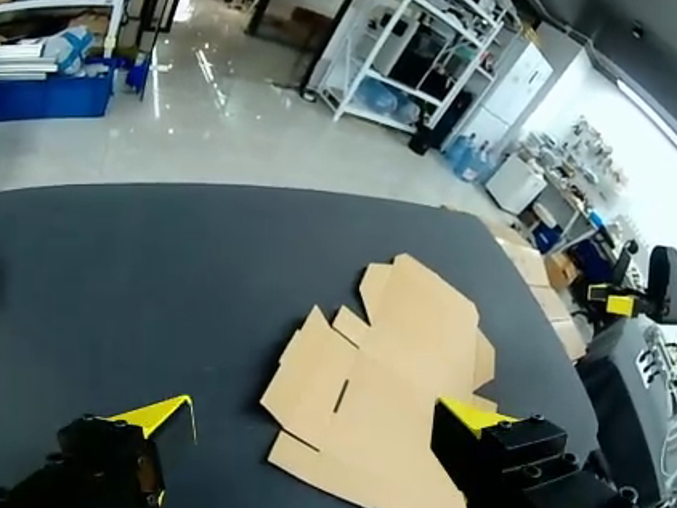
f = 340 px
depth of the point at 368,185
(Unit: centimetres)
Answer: 239.4 centimetres.
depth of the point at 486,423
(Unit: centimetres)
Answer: 8.2 centimetres.
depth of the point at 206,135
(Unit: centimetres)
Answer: 191.0 centimetres.
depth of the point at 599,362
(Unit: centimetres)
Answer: 97.1 centimetres.
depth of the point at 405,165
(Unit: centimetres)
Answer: 301.7 centimetres.
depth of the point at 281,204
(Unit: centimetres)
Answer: 50.3 centimetres.
